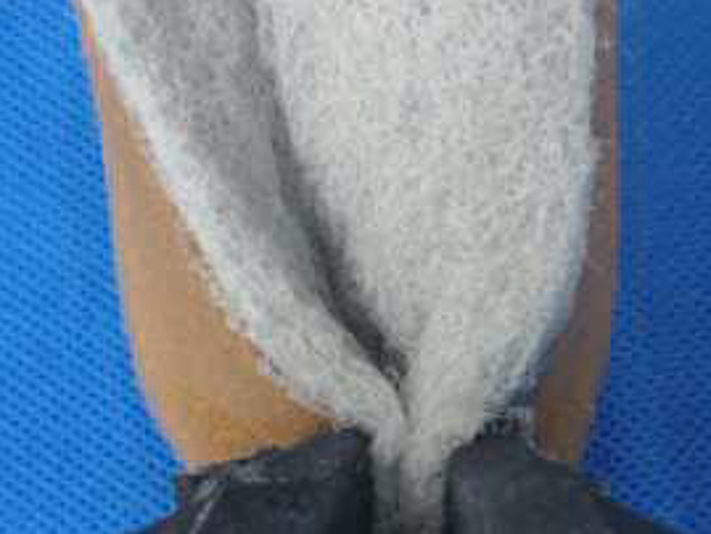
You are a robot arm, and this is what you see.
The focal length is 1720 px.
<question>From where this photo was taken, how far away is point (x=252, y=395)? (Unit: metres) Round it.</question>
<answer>0.16 meters</answer>
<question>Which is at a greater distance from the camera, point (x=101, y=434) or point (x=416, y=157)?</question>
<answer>point (x=101, y=434)</answer>
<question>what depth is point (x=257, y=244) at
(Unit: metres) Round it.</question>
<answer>0.16 meters</answer>
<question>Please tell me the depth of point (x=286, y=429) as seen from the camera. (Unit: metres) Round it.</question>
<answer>0.16 meters</answer>
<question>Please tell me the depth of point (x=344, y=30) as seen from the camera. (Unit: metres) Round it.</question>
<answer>0.16 meters</answer>
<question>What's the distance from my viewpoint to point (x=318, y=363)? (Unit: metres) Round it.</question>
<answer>0.15 meters</answer>
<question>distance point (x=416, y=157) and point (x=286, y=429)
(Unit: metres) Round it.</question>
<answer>0.03 meters</answer>
